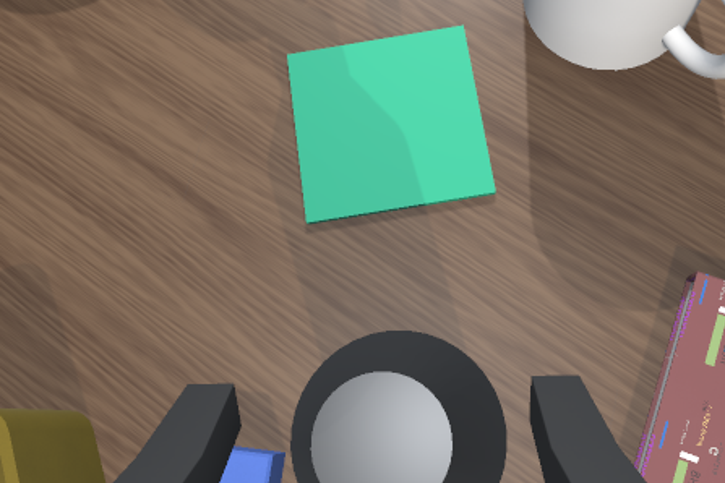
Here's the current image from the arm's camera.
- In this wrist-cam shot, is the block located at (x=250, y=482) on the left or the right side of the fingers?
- Left.
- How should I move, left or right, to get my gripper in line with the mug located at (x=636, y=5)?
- Right.
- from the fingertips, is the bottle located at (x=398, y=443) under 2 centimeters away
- Yes.
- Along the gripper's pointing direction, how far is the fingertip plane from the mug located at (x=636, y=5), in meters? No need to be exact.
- 0.17 meters.
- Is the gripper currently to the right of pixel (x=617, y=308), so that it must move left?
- No.
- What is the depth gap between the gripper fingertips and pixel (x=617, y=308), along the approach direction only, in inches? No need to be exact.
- 5 inches.
